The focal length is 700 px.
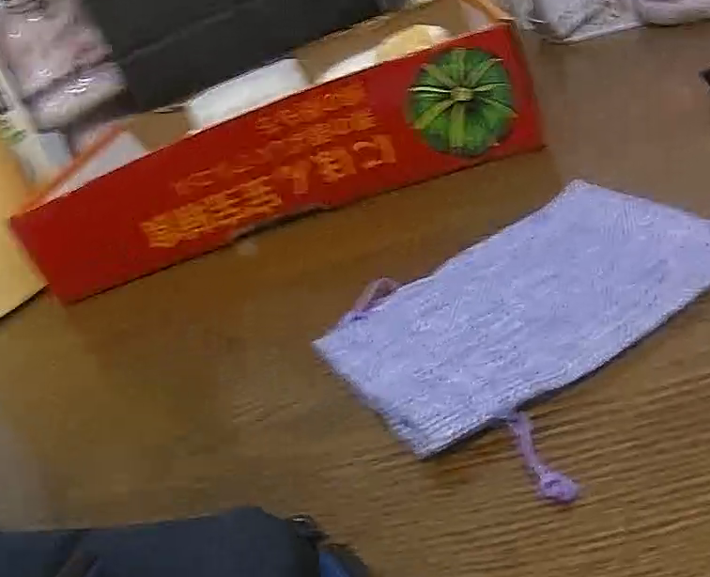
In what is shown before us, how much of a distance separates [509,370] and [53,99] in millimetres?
593

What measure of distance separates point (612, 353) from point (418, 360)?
62 mm

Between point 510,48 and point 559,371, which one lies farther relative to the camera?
point 510,48

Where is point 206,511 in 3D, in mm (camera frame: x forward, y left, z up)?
(202, 45, -68)

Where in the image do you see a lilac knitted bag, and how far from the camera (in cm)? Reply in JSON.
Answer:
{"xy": [538, 314], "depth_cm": 22.3}

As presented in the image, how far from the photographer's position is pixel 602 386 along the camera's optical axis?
0.19m

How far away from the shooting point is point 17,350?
0.40m

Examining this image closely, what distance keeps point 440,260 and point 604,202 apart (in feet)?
0.24

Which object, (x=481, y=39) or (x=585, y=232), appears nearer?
(x=585, y=232)

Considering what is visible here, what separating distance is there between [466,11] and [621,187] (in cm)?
27.9

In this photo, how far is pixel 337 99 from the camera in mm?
355

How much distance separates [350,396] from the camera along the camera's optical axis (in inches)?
9.04

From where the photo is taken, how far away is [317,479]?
0.20 metres

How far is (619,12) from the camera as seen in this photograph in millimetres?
543

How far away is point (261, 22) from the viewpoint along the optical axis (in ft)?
1.98

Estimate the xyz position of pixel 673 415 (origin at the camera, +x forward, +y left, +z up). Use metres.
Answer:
(0.170, -0.086, -0.030)

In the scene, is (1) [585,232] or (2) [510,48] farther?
(2) [510,48]

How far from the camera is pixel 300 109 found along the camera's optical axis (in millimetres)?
359
